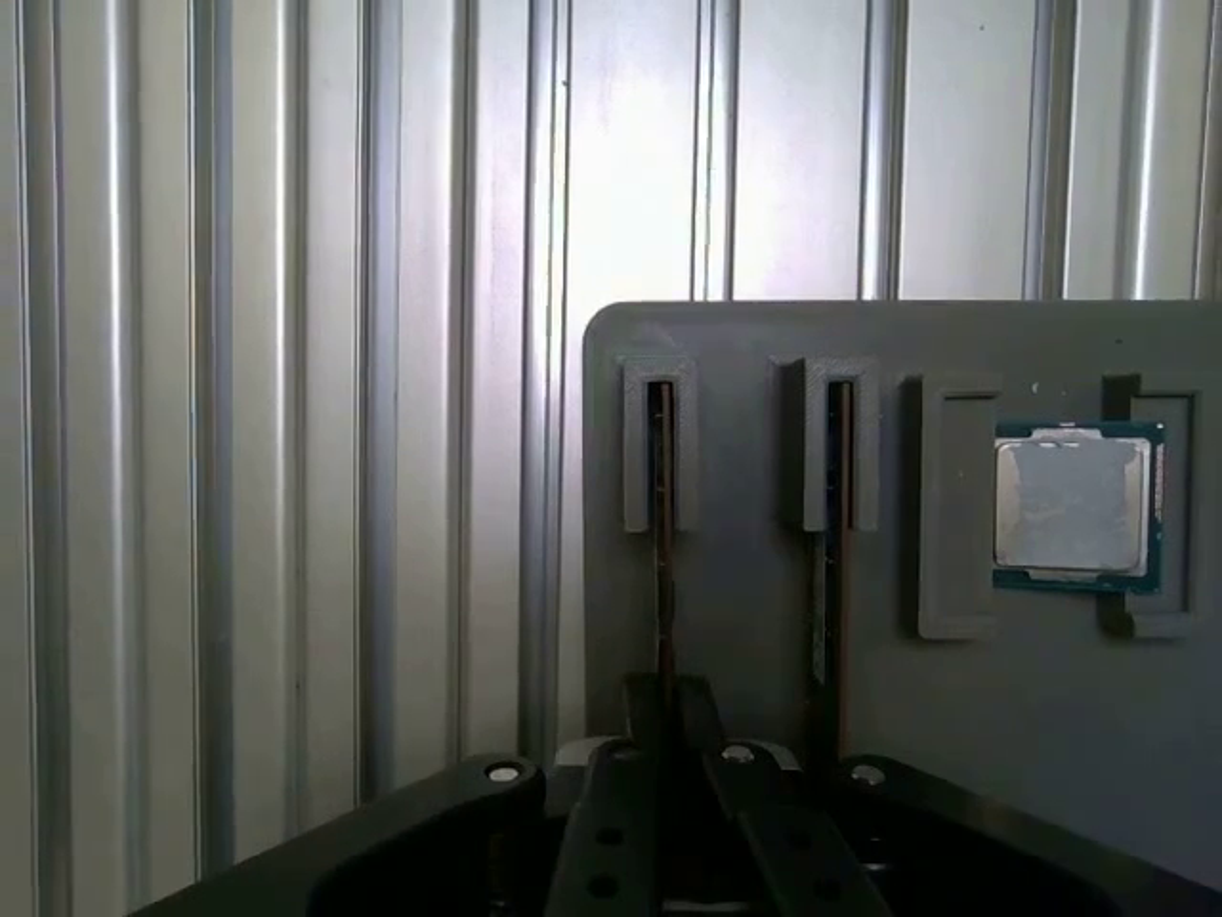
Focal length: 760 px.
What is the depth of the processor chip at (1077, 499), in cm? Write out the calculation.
Actual span ~ 3.6 cm
Endpoints: (1076, 589), (1079, 424)
Apparent span = sqrt((1079 - 1076)**2 + (589 - 424)**2) = 165 px
Depth = focal length * actual span / apparent span = 760 * 3.6 / 165 = 16.6 cm
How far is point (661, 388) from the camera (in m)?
0.165
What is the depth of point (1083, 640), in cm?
17.2
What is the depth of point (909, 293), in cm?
17.4
